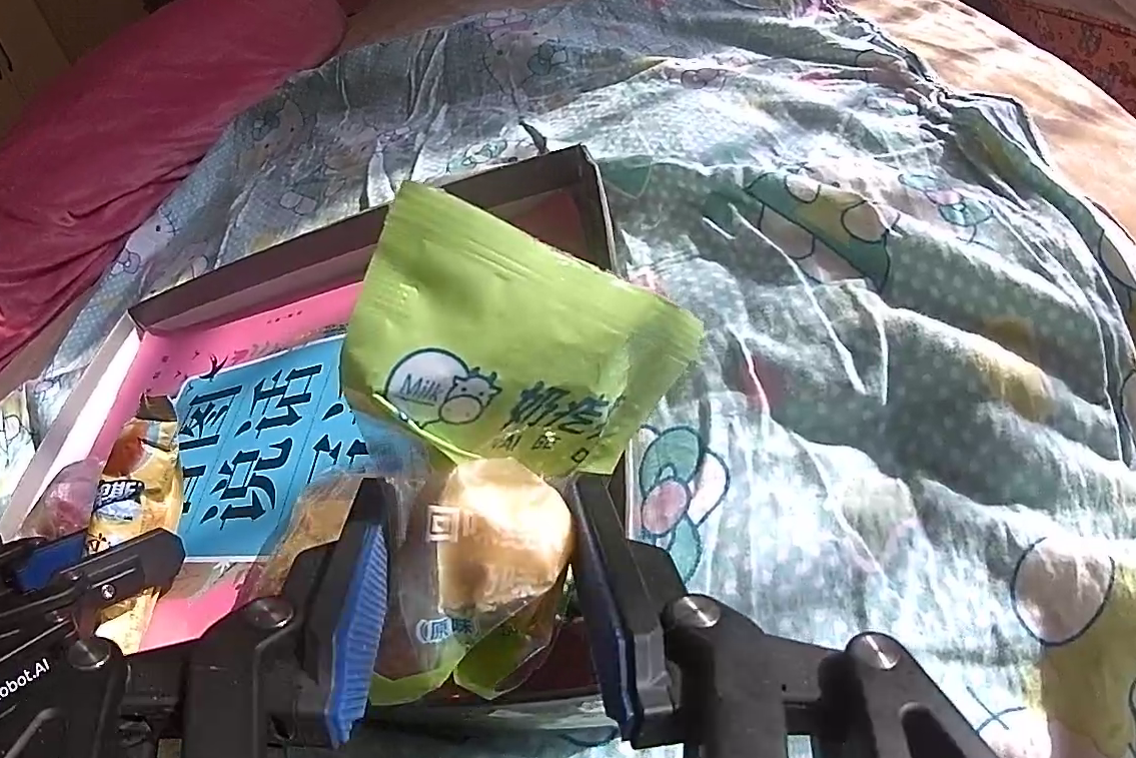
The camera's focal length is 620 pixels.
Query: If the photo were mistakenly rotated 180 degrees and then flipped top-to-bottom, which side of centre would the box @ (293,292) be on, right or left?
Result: right
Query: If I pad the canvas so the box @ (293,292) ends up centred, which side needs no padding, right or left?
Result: right
